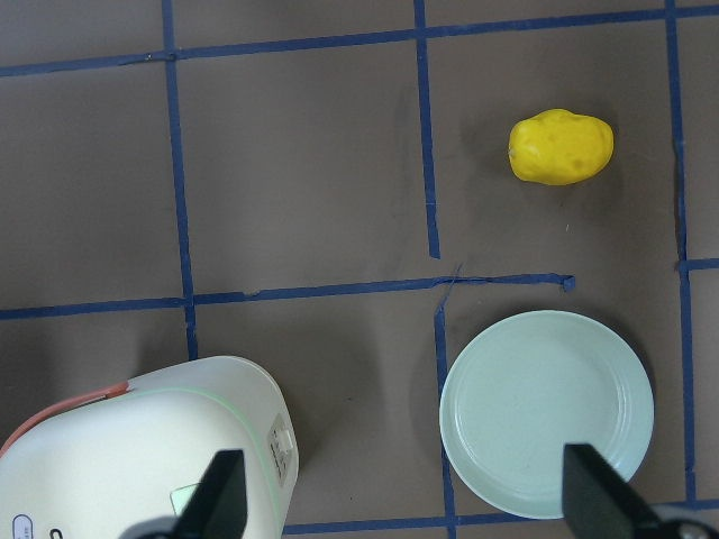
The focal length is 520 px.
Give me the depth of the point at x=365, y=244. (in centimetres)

51.3 cm

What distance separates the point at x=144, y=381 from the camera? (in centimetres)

41.9 cm

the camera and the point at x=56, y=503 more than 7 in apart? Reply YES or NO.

YES

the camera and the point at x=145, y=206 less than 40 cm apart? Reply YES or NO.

NO

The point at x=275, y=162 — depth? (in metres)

0.511 m

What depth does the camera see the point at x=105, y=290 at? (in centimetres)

52.0 cm

